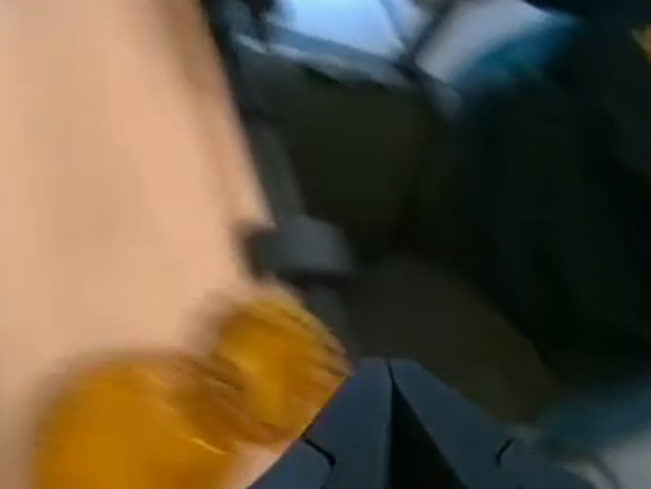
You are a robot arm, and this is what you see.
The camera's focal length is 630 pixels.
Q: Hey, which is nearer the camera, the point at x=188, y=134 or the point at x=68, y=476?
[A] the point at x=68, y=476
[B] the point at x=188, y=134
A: [A]
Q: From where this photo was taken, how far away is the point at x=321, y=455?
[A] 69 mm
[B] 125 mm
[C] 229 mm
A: [A]
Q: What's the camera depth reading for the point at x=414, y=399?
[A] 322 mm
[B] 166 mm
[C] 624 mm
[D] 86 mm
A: [D]
